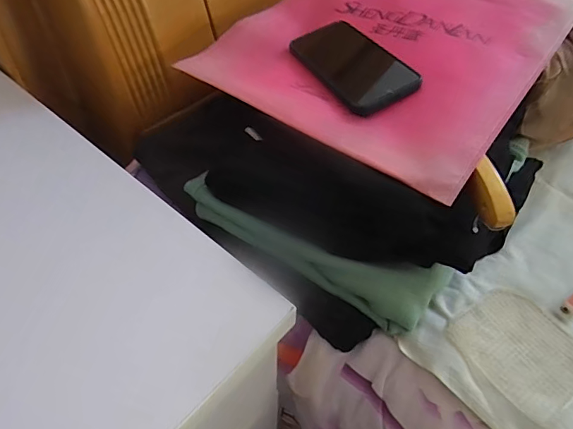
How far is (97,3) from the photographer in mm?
462

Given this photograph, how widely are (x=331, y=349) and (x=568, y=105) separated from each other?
1.259 feet

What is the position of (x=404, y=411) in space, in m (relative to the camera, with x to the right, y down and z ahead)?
(0.107, 0.178, 0.394)

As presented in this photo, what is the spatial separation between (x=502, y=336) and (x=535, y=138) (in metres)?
0.251

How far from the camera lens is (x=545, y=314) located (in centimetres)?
43.2

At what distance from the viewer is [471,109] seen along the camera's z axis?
0.402 meters

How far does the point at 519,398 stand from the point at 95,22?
547mm

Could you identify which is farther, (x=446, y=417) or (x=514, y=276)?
(x=514, y=276)

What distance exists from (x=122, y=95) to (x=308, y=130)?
0.842ft

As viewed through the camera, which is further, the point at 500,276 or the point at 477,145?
the point at 500,276

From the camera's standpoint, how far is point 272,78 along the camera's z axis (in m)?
0.463

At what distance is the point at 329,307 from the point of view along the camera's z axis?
416 mm

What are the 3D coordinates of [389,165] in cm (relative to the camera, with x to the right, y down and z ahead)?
(8.8, -4.2, 37.1)

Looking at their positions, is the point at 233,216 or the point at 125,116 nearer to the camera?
the point at 233,216

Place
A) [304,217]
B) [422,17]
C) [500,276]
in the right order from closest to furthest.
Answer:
1. [304,217]
2. [500,276]
3. [422,17]

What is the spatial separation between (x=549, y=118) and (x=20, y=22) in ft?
2.008

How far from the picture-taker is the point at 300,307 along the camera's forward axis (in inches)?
16.80

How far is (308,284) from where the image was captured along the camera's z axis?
1.383 feet

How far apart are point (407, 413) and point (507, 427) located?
8.0cm

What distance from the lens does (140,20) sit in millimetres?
504

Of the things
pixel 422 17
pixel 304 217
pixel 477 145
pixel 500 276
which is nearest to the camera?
pixel 477 145

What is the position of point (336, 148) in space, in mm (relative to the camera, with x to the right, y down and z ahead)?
(45, -58, 386)

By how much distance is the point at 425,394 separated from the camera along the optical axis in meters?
0.385
